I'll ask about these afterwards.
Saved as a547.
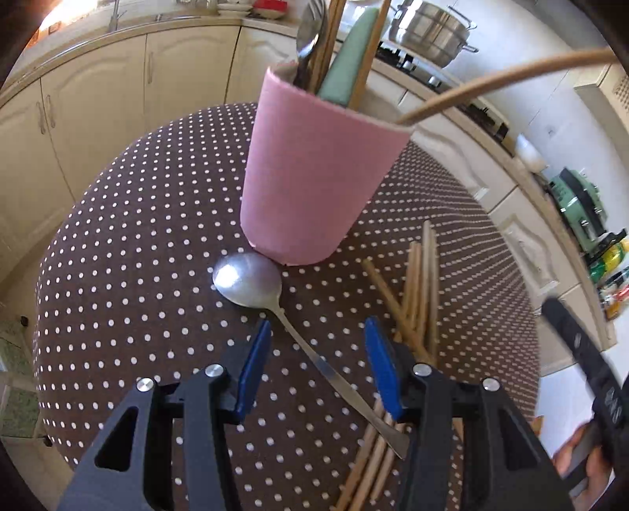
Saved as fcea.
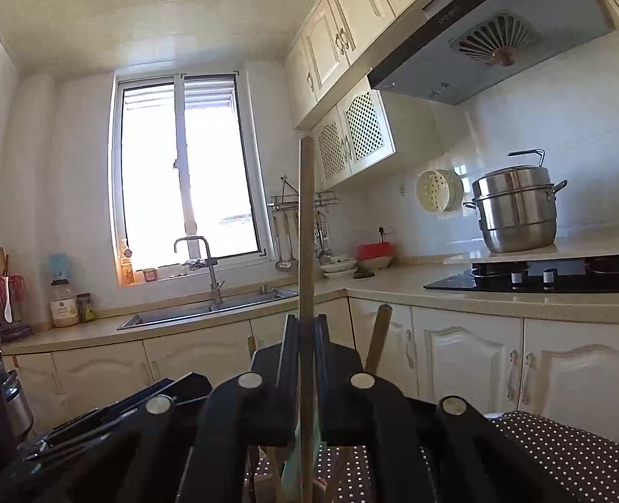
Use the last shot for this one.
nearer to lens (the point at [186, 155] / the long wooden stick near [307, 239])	long wooden stick near [307, 239]
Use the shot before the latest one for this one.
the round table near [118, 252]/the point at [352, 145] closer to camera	point at [352, 145]
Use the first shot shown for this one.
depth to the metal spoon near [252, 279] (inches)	5
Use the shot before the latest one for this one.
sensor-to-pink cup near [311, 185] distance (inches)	4
